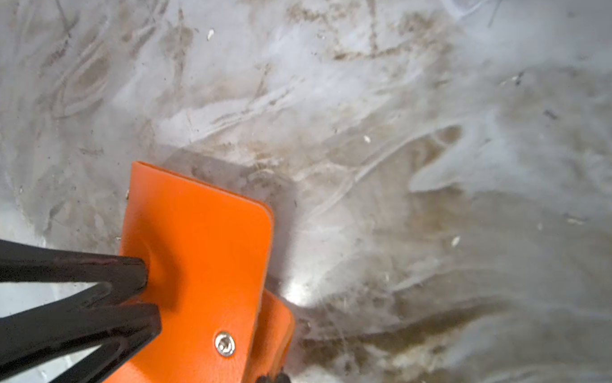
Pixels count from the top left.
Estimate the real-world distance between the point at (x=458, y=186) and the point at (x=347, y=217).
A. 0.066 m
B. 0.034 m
B.

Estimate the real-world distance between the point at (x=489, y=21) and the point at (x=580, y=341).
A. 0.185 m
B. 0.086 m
B.

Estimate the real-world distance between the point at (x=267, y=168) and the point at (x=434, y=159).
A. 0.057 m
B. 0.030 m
A.

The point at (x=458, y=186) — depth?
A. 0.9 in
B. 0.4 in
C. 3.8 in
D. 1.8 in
C.

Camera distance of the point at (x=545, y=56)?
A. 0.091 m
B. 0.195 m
A.

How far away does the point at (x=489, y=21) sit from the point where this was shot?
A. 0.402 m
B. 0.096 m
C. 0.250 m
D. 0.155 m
B.

